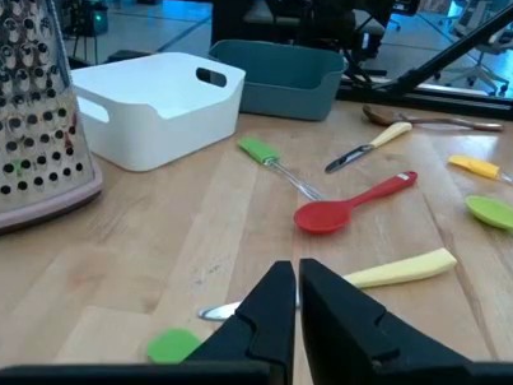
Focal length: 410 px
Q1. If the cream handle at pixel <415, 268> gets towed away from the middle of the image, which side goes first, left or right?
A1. right

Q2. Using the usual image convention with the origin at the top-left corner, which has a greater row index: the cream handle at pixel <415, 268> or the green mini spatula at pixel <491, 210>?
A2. the cream handle

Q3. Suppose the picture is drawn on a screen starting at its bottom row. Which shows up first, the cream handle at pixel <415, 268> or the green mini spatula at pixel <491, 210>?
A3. the cream handle

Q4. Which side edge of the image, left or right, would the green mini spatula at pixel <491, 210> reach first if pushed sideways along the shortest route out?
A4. right

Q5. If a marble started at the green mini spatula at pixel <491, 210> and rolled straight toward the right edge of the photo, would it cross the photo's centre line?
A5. no

